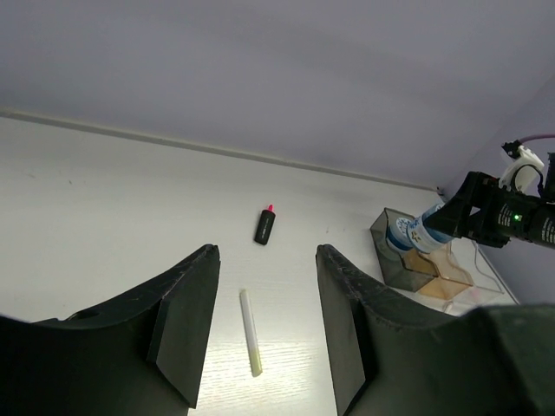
Operator: Depth to the point at column 201, row 152, please. Use millimetres. Leave out the unit.
Robot: 706
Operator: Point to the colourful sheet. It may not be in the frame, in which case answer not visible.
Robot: not visible
Operator: Check which of the pink-capped black highlighter and the point at column 421, row 112 is farther from the camera. It may not be in the frame, in which case answer not visible.
Robot: point at column 421, row 112
